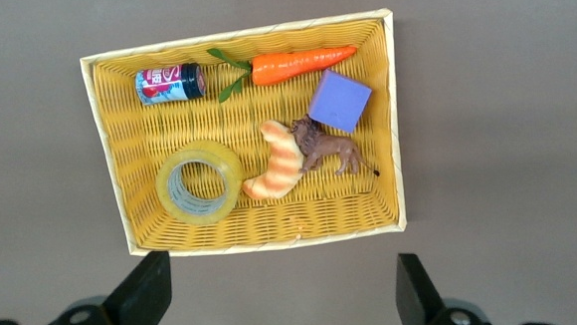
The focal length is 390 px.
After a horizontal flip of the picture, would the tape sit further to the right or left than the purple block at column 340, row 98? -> right
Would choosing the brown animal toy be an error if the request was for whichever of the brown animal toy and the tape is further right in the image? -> no
